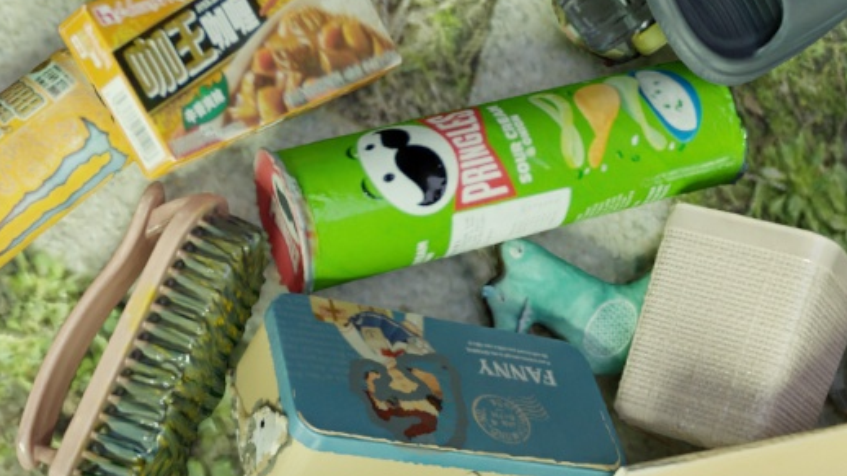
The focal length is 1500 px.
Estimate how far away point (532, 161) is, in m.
0.690
